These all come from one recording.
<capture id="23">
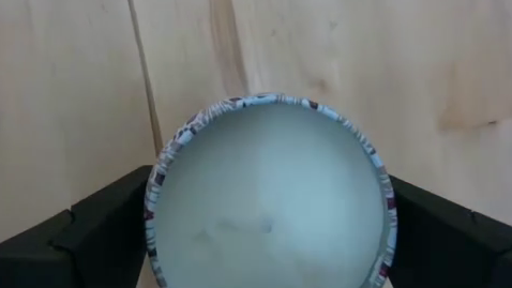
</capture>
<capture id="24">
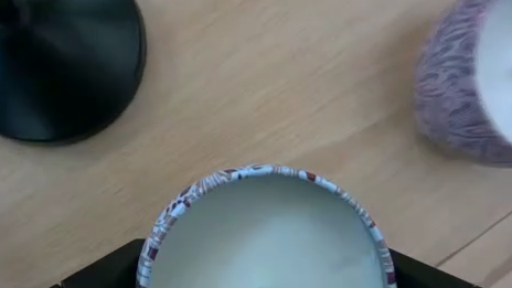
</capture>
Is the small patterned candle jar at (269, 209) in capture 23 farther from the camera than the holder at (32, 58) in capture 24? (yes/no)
no

